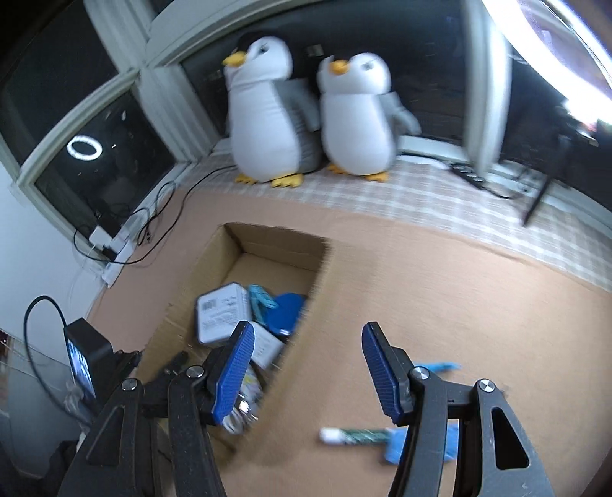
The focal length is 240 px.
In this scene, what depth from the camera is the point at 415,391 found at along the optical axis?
0.220 feet

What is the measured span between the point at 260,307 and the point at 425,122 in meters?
0.417

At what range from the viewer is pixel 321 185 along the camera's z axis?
1.278ft

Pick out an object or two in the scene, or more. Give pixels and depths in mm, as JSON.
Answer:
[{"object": "green-and-white tube", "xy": [351, 435], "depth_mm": 175}]

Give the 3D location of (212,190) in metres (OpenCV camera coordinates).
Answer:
(-0.215, -0.169, 0.486)

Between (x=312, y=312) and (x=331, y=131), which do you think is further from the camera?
(x=331, y=131)

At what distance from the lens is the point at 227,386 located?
0.074 metres

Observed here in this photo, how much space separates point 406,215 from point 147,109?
702 millimetres

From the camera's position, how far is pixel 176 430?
4.5 centimetres

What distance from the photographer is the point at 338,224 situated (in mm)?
329

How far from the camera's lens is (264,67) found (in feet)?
0.864

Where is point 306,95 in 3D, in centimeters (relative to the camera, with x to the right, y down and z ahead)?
(0.0, -27.3, 30.9)

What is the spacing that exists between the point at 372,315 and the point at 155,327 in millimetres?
338

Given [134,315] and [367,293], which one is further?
[134,315]

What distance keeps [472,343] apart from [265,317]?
0.231m

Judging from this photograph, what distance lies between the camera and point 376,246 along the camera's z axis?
29.4 centimetres

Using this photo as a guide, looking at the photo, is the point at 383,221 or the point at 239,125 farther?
the point at 239,125

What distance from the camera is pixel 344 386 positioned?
0.710ft
